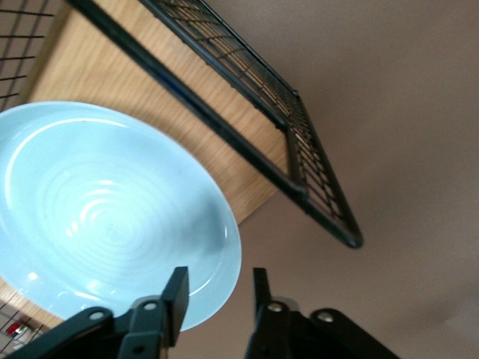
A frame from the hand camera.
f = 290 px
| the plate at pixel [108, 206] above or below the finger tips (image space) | above |
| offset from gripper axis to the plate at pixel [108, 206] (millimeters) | left 81, up 38 |
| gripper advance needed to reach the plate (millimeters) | 41 |
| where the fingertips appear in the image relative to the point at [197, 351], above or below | above |
